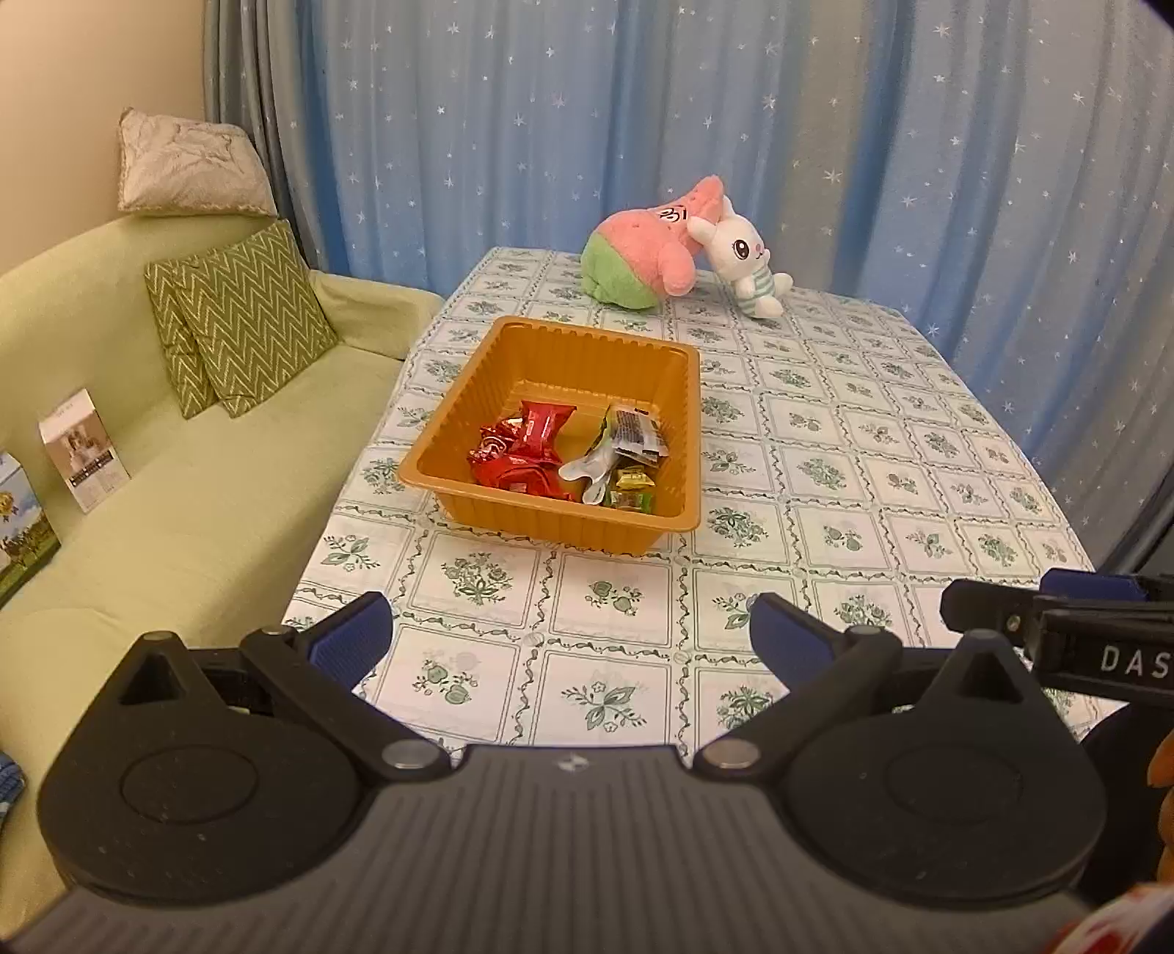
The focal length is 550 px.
The orange tray less wide than 9.9 cm?
Answer: no
Based on this photo, what's the distance between the white packet at (591, 466) and the pale green sofa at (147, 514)?
Answer: 89.3 cm
Of the blue star-speckled curtain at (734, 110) and the orange tray, which sits deeper in the scene?
Answer: the blue star-speckled curtain
